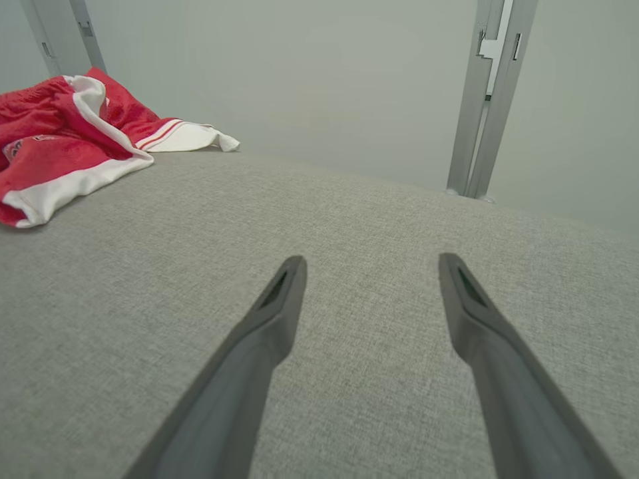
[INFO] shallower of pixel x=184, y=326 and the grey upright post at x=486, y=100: Pixel x=184, y=326
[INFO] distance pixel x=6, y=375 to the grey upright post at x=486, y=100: 61.0 centimeters
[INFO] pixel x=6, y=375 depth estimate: 16.9 centimeters
